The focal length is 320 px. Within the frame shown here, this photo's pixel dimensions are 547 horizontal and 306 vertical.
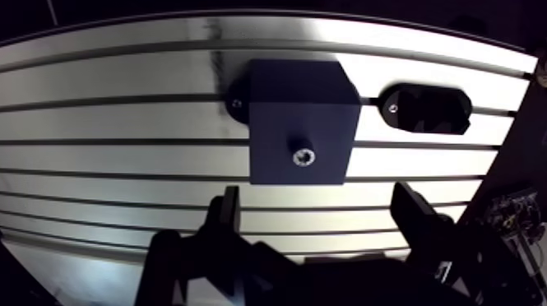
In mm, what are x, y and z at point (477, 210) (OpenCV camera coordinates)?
(1485, 415, 1917)

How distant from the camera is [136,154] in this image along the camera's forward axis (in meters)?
0.313

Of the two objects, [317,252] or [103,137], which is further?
[317,252]

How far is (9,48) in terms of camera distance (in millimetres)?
219

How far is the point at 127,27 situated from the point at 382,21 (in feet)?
0.685

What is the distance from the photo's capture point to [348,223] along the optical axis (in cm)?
39.5

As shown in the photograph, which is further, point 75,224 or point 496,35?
point 496,35

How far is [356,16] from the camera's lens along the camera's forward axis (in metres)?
0.231

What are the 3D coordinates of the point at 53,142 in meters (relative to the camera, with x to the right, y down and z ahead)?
(-0.254, -0.012, 0.300)

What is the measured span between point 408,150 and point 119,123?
30.0 cm

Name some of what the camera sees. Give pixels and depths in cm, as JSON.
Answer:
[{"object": "dark blue block", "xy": [285, 96], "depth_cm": 20.5}, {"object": "black oval holder", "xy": [424, 109], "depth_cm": 25.3}, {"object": "bolt", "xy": [303, 156], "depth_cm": 22.2}, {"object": "slotted aluminium table", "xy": [119, 166], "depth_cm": 32.2}]

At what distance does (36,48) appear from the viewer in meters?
0.225

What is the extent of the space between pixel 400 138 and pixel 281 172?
14.7 cm

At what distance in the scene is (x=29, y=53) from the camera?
8.88 inches

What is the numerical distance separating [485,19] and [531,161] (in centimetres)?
119.2

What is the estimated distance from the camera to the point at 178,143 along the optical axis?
308 mm

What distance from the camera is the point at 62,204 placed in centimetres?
36.6

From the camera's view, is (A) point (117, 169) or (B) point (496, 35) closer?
(A) point (117, 169)
